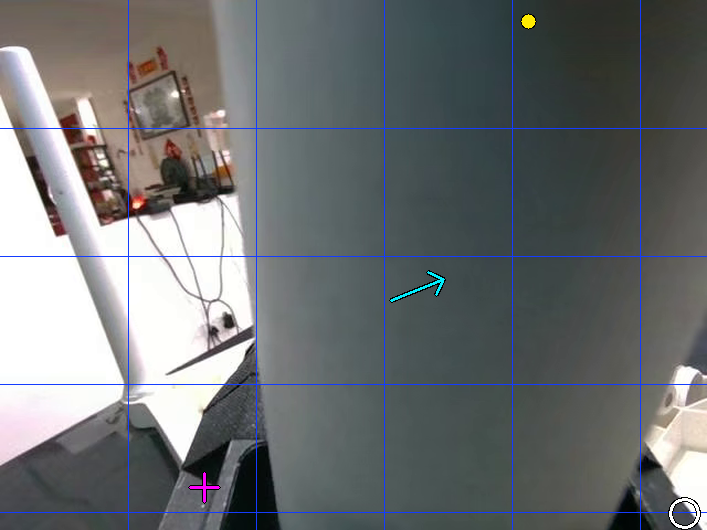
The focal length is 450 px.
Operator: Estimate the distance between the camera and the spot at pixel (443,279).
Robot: 4.6 cm
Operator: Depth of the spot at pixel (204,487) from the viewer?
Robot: 6.4 cm
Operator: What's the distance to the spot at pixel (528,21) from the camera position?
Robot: 3.8 cm
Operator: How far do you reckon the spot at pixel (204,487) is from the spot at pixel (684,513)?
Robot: 6.8 cm
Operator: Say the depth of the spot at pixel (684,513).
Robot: 6.2 cm
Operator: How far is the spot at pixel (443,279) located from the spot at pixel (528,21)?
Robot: 2.5 cm
